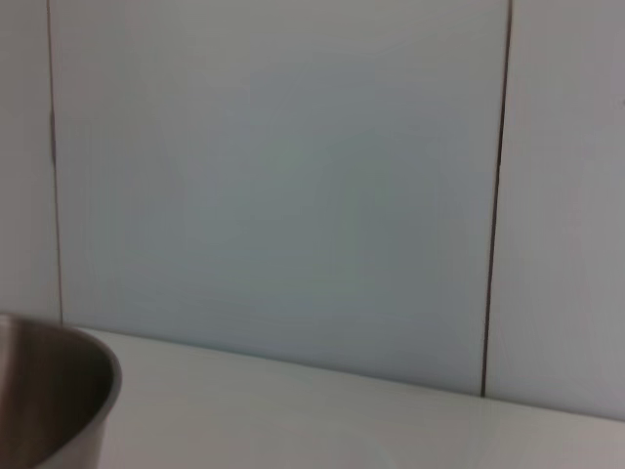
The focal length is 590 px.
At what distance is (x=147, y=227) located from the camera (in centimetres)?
52.8

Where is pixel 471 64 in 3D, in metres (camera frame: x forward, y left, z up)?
(0.396, -0.101, 0.114)

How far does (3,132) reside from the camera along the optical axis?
0.58 m

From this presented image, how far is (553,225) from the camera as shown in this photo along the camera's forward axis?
0.39m

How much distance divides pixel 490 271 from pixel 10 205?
0.46 meters

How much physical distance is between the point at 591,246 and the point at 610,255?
0.041 feet

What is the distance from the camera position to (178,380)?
0.45m

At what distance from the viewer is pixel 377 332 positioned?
45.6 cm

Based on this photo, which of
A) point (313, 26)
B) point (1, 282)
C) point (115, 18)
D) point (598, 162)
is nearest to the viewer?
point (598, 162)

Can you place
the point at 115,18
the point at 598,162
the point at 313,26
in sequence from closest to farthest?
the point at 598,162
the point at 313,26
the point at 115,18

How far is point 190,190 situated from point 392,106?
188mm

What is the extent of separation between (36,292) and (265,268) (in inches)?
10.37

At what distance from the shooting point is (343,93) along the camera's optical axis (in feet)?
1.43

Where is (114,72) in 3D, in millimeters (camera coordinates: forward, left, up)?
(515, 176, 141)

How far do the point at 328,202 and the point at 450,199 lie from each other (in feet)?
0.30

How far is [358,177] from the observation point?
1.445 feet

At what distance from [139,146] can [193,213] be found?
0.255 feet

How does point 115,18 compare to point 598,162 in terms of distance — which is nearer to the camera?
point 598,162

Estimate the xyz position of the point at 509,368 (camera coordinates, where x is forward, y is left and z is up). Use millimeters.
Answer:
(421, -134, -94)

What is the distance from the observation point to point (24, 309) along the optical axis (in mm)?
606

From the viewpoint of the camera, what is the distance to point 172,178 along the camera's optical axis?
508 mm

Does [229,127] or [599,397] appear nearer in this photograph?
[599,397]
